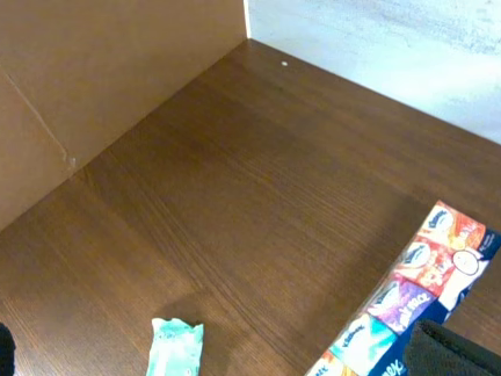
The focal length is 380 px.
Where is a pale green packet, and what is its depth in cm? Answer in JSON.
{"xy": [168, 366], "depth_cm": 38.9}
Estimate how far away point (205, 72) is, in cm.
70.5
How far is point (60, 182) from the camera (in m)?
0.605
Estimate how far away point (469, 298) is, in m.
0.415
